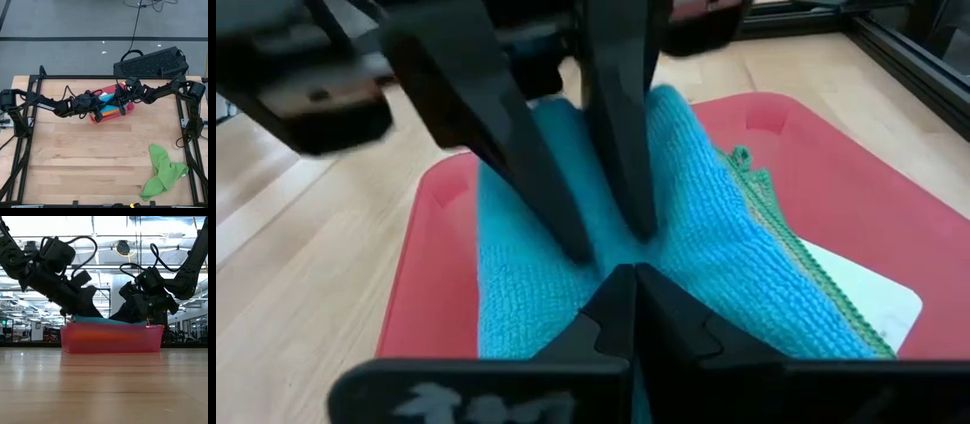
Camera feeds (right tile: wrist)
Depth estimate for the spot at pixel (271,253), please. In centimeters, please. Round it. About 23cm
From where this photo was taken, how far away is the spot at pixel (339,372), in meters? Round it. About 0.17m
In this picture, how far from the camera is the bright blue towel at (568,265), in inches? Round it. About 4in
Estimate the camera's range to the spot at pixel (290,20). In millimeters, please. About 110mm
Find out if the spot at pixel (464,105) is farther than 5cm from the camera Yes
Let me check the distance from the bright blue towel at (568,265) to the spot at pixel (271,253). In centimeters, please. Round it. About 23cm
